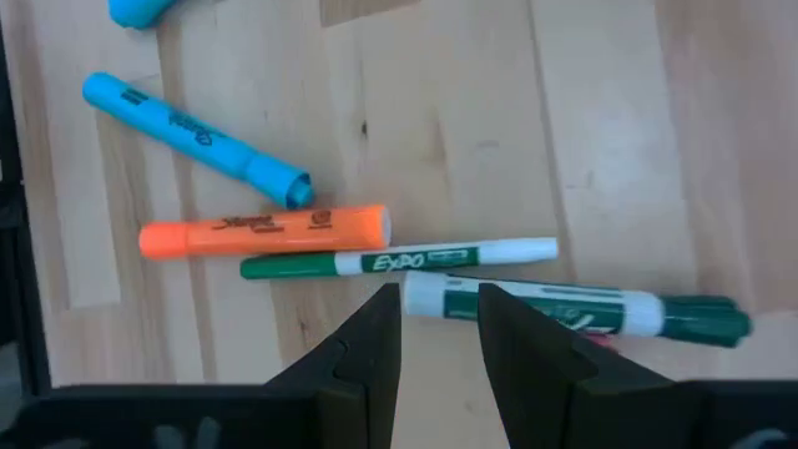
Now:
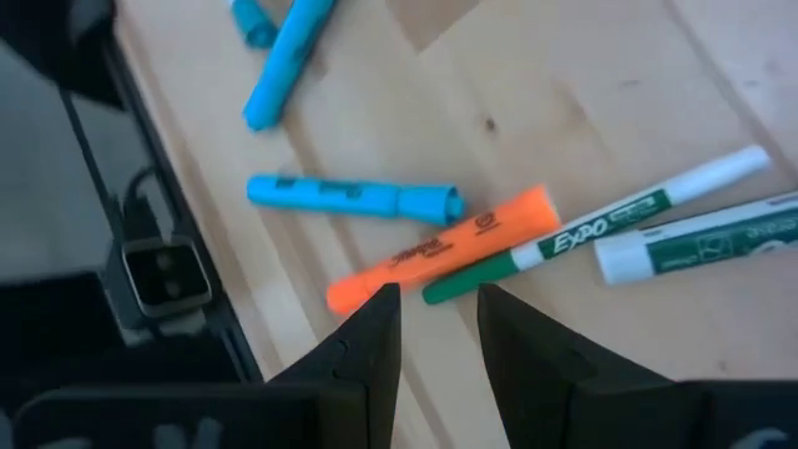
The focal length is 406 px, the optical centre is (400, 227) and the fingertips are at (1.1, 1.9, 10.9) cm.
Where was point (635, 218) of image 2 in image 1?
[447, 264]
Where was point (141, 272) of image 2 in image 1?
out of view
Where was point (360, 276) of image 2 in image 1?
[185, 226]
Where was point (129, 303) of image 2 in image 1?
out of view
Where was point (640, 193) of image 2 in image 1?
[459, 244]
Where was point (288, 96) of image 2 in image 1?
[173, 4]
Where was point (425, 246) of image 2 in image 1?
[258, 220]
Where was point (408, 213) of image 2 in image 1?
[253, 181]
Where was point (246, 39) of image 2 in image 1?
out of view
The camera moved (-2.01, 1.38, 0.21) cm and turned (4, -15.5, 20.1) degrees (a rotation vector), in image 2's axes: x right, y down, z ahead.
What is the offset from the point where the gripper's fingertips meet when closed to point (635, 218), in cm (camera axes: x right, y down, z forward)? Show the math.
Match in image 1: (447, 264)
Lens distortion: small
With the camera's turn undone = (447, 264) rotated by (-4, 15.5, -20.1) degrees = (580, 256)
Shift in x = 580 − 635 = -55 px
Pixels from centre = 580 − 400 = 180 px
Depth = (focal length × move right − pixels from centre × move ahead) / shift = (406 × (-2.01) − 180 × 0.21) / (-55) = (-816.06 − 37.8) / (-55) = -853.86 / (-55) = 15.5 cm
Right of the camera = (x − centre x) × depth / focal length = (635 − 400) × 15.5 / 406 = 9.0 cm
Down from the camera = (y − centre y) × depth / focal length = (218 − 227) × 15.5 / 406 = -0.3 cm
Offset = (right, down, depth) − fingertips = (9.0, -0.3, 15.5) − (1.1, 1.9, 10.9) = (7.9, -2.2, 4.6) cm
Is that point where the fingertips would close? no
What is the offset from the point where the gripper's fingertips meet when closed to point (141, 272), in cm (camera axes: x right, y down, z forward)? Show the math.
Match in image 1: out of view, so can't triangulate
Depth ≈ 22.9 cm
Right of the camera ≈ -14.8 cm
Down from the camera ≈ 2.6 cm
Offset = (right, down, depth) − fingertips = (-14.8, 2.6, 22.9) − (1.1, 1.9, 10.9) = (-15.9, 0.7, 12.0) cm
Is that point where the fingertips would close? no
